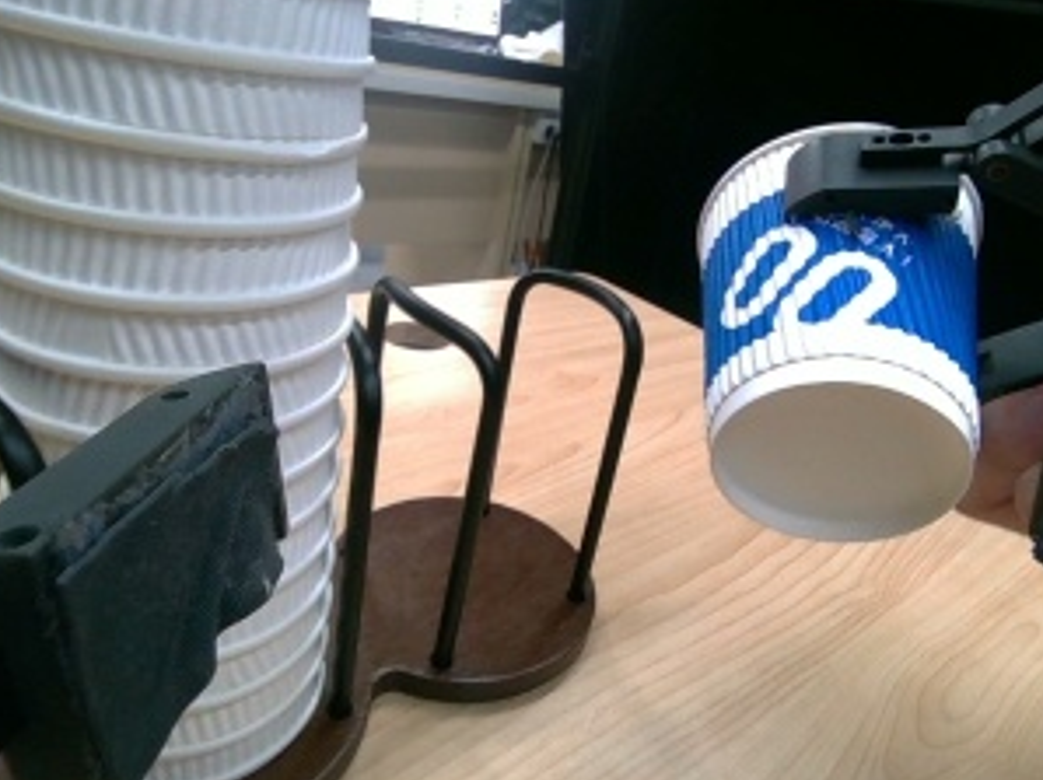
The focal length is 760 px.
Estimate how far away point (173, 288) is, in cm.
14.2
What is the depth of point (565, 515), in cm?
37.0
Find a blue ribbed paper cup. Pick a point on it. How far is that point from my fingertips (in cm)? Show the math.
Where the fingertips would meet: at (646, 421), depth ≈ 11.2 cm
Blue ribbed paper cup: at (838, 295), depth ≈ 16.5 cm
Ahead = object depth − fingertip depth = 16.5 − 11.2 = 5.3 cm
Right of the fingertips ≈ 4.7 cm
Down from the fingertips ≈ -2.4 cm
Distance = √(ahead² + right² + down²) = √(5.3² + 4.7² + (-2.4)²) = 7.5 cm
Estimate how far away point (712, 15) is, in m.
1.488
